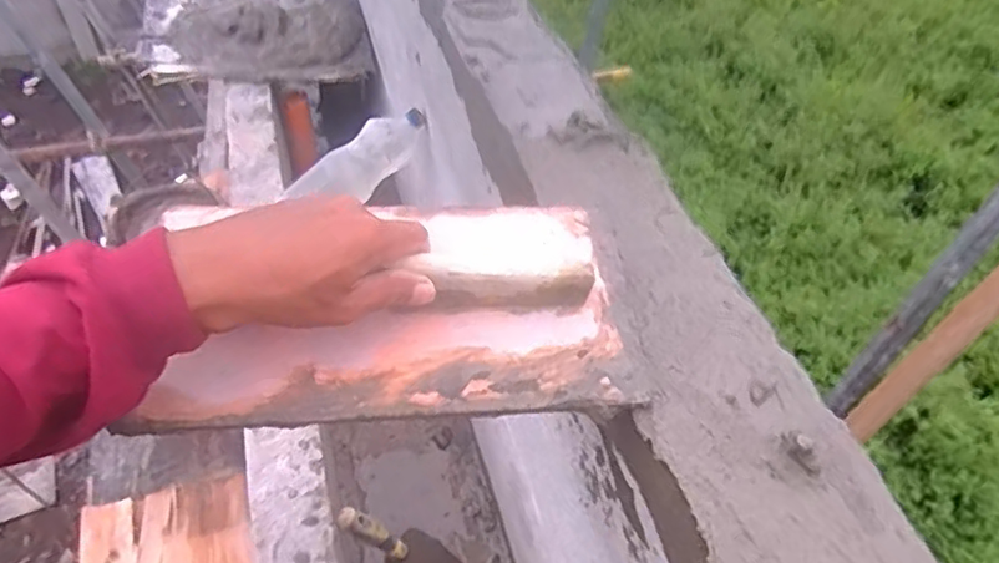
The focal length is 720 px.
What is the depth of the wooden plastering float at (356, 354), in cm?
48.0
